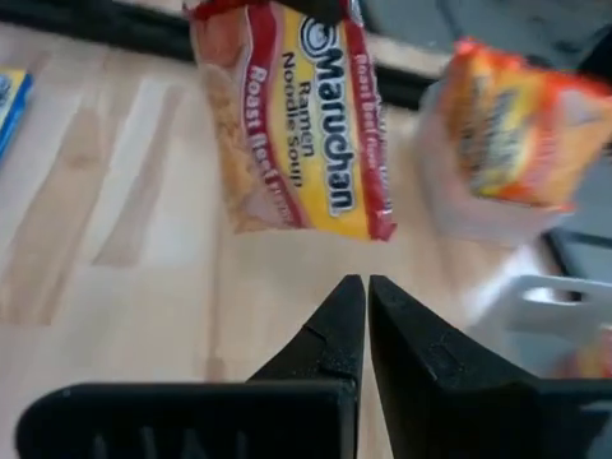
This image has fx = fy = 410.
the spot at <300, 135> range from camera (m) = 0.207
proximity winner the spot at <583, 21> vs the spot at <467, 351> = spot at <467, 351>
camera-to-spot at <162, 325> distance (m) = 0.293
the spot at <575, 170> z-depth (m) = 0.347
